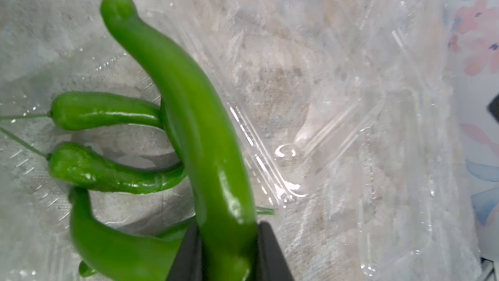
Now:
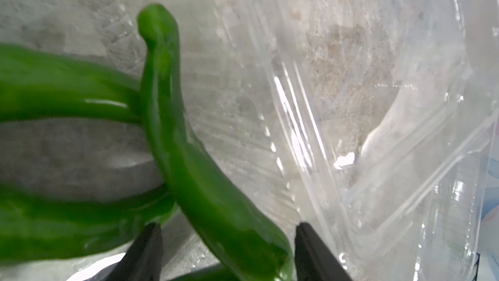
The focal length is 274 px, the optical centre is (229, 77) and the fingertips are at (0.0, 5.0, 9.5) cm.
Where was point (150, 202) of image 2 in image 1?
[171, 171]
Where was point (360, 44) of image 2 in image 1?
[302, 76]
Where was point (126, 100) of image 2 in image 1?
[154, 117]
